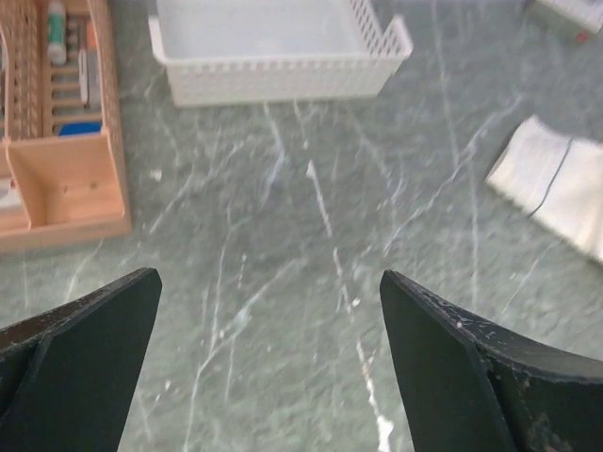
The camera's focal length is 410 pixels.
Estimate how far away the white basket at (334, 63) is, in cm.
46.3
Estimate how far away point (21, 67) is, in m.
0.410
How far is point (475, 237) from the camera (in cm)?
49.3
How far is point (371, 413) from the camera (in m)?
0.396
